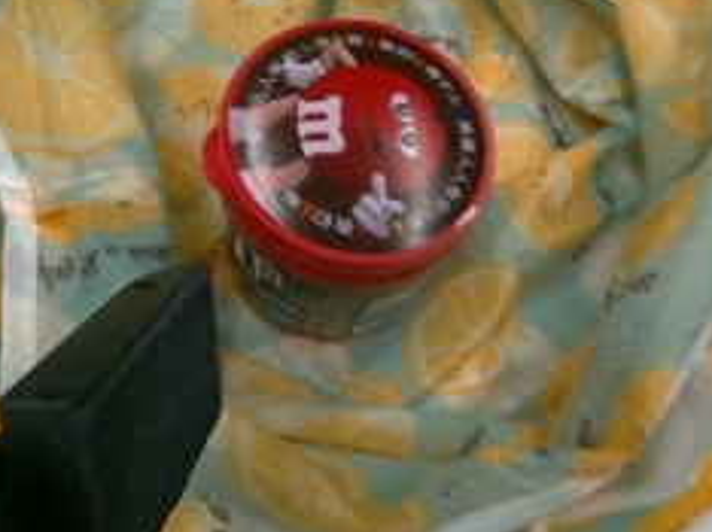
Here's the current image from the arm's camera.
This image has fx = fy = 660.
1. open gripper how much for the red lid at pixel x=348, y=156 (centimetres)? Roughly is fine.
6
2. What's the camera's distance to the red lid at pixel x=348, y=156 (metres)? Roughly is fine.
0.15
